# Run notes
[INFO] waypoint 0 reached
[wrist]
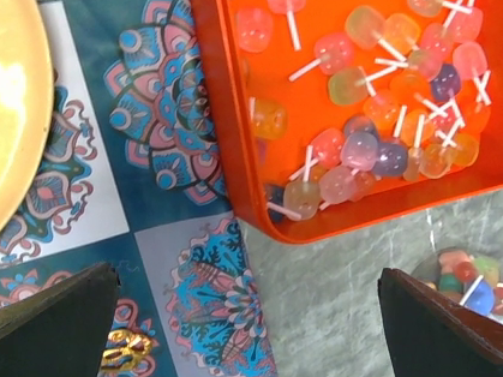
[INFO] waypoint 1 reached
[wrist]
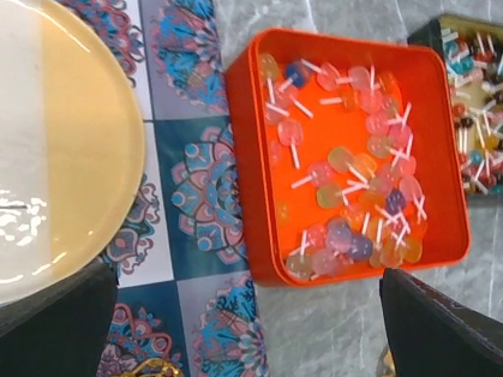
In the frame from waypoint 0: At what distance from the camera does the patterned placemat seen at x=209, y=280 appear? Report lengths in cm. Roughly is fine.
26 cm.

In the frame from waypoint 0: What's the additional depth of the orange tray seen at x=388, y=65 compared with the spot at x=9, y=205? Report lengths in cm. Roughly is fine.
6 cm.

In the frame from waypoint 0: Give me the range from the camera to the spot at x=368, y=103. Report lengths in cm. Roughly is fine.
28 cm.

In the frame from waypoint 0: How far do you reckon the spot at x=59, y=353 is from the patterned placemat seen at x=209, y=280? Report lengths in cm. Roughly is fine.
16 cm.

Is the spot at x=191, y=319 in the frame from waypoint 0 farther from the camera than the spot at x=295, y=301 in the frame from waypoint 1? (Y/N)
N.

